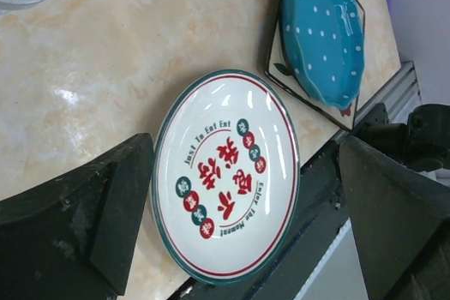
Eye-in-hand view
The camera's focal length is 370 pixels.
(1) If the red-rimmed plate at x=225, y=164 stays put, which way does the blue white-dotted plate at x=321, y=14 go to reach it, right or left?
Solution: Left.
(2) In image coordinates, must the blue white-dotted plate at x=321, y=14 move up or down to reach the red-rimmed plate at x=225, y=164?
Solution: Down.
